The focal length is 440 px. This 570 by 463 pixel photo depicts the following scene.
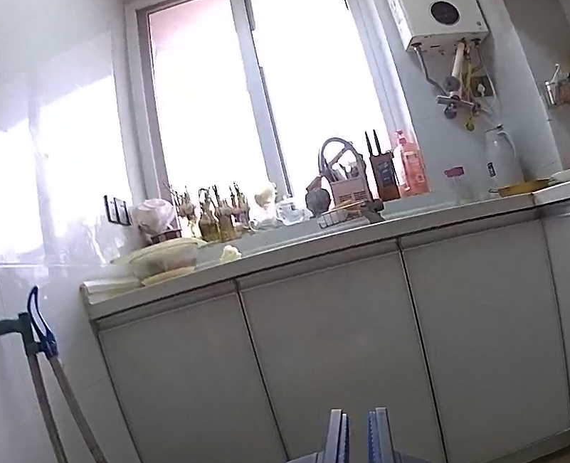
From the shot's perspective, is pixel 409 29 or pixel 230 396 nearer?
pixel 230 396

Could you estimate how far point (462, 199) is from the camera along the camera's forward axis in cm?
154.8

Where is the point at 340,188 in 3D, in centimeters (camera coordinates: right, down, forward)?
(20.2, -16.0, 162.7)

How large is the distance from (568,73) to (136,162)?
1.66m

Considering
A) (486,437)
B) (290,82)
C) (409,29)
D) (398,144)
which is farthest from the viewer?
(290,82)

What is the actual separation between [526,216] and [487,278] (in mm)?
206

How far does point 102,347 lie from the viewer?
1057 mm

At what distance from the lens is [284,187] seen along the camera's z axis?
1.77 m

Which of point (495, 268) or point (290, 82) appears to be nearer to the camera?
point (495, 268)

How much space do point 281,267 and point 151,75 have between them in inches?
52.70

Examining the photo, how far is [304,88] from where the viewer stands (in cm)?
182.5

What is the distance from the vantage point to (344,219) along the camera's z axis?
1502 millimetres

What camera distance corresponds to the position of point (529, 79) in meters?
1.34

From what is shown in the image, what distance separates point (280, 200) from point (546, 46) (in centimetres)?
119.3

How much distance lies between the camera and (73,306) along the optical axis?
0.99 meters

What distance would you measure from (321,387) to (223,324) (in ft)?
0.94

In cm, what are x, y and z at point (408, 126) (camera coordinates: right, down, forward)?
(47.0, -43.1, 166.8)

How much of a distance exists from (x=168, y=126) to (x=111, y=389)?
119.5 centimetres

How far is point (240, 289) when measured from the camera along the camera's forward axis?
1051 millimetres

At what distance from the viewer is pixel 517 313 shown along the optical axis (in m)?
1.01

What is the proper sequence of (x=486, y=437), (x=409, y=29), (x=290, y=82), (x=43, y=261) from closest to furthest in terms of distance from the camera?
1. (x=43, y=261)
2. (x=486, y=437)
3. (x=409, y=29)
4. (x=290, y=82)

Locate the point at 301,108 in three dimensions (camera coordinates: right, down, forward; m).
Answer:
(0.056, -0.524, 1.817)

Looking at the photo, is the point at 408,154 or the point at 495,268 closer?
the point at 495,268
